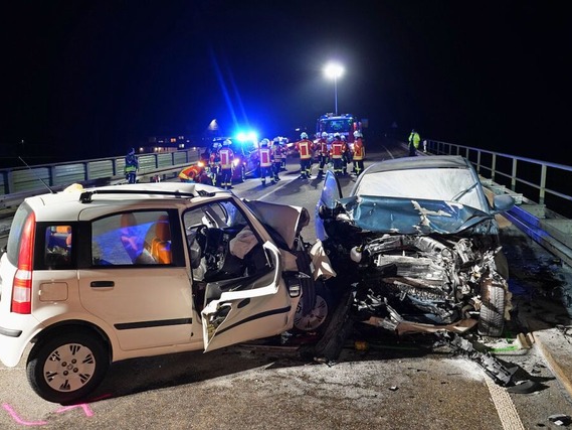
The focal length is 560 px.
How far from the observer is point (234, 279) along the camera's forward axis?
492 cm

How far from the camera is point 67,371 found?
4264 millimetres

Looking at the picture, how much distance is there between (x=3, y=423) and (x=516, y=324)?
467 cm

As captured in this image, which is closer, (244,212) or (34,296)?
(34,296)

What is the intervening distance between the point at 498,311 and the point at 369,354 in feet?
4.20

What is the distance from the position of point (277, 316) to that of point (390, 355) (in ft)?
3.63

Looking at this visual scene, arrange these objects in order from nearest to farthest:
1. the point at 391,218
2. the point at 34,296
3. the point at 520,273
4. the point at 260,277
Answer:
the point at 34,296, the point at 260,277, the point at 391,218, the point at 520,273

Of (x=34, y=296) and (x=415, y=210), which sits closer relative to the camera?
(x=34, y=296)

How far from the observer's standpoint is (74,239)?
14.1 feet

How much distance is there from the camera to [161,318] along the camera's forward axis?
14.7 ft

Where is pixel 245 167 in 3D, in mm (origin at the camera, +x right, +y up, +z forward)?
(-1737, 2039, 24186)

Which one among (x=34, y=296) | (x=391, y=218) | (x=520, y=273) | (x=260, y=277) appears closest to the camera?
(x=34, y=296)

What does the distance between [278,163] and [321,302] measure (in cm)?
1734

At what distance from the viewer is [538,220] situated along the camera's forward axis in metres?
9.94

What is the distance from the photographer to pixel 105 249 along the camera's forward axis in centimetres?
497

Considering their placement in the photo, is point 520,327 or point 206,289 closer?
point 206,289

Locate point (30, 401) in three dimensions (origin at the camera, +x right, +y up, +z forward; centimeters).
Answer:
(-199, -145, 434)

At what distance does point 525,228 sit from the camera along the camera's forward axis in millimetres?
10445

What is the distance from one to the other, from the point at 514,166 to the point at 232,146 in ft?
35.6

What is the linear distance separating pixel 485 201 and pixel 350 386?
3.32 meters

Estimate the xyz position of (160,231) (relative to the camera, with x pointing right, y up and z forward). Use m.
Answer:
(-1.11, -0.14, 4.94)

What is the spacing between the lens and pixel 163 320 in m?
4.49

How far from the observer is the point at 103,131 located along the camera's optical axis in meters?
67.1
